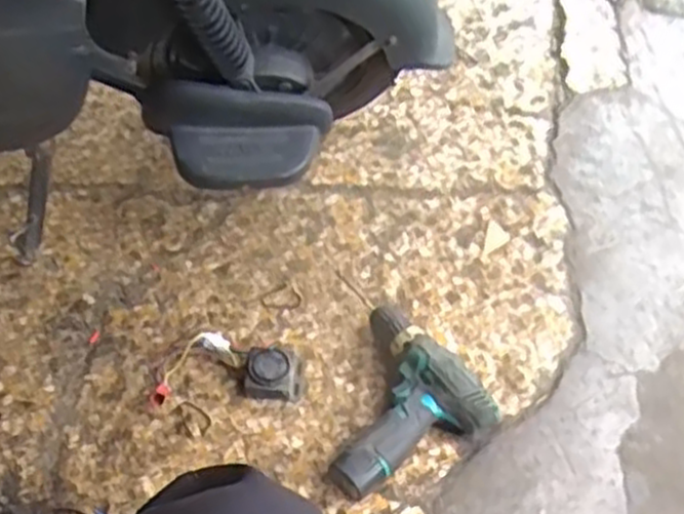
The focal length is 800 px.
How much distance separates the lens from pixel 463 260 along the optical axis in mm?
1042

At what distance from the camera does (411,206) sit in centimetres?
109.3

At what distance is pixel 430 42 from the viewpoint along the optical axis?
3.281ft

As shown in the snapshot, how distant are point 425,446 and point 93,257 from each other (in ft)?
1.59

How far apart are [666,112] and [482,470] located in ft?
2.06

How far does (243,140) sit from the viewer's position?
0.93 meters

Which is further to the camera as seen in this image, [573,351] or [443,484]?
[573,351]

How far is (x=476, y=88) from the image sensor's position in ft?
4.06

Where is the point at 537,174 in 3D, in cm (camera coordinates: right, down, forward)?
(25.3, -10.3, 113.3)

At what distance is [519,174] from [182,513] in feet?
2.68

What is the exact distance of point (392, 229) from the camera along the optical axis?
106.7cm

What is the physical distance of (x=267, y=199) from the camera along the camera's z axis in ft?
3.56

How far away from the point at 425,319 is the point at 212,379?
0.27 meters

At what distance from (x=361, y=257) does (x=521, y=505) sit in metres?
0.36

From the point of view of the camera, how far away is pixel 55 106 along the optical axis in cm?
88.2

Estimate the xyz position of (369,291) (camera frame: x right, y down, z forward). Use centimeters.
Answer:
(3.1, 4.6, 100.4)

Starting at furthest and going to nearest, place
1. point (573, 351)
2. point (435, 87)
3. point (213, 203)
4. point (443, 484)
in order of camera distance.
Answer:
1. point (435, 87)
2. point (213, 203)
3. point (573, 351)
4. point (443, 484)

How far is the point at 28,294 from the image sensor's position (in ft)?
3.19

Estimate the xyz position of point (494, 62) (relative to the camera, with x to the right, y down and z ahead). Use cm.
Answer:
(21.6, -27.8, 126.8)

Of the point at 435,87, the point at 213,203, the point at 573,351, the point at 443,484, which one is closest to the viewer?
the point at 443,484

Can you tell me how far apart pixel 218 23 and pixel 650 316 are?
24.01 inches

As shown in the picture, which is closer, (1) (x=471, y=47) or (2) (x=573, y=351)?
(2) (x=573, y=351)

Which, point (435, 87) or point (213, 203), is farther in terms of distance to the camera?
point (435, 87)
